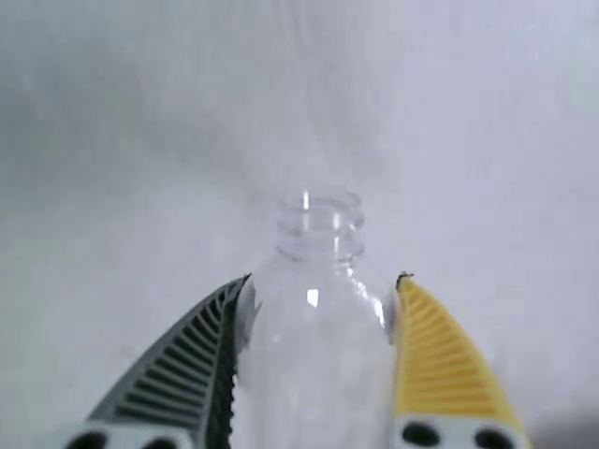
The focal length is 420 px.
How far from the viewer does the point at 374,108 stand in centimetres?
17.6

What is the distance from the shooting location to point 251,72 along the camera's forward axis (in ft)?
0.53

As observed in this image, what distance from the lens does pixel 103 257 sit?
0.15 m

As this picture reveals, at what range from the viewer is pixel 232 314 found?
4.51 inches

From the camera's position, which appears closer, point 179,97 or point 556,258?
point 179,97

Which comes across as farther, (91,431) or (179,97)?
(179,97)

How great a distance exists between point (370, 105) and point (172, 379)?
13.2 centimetres

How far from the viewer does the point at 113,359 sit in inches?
6.23

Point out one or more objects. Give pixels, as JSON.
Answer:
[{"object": "clear bottle", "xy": [317, 235]}]

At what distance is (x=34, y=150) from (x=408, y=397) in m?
0.14

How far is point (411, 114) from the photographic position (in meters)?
0.18

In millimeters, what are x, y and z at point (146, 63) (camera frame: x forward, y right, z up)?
(152, -55, 58)

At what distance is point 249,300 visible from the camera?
117mm

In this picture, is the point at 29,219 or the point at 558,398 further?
the point at 558,398

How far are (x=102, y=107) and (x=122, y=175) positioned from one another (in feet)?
0.08

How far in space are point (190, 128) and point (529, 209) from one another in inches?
6.19

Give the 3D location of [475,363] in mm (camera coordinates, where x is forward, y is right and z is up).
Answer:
(94, 39, -31)

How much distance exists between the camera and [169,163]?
0.16 m
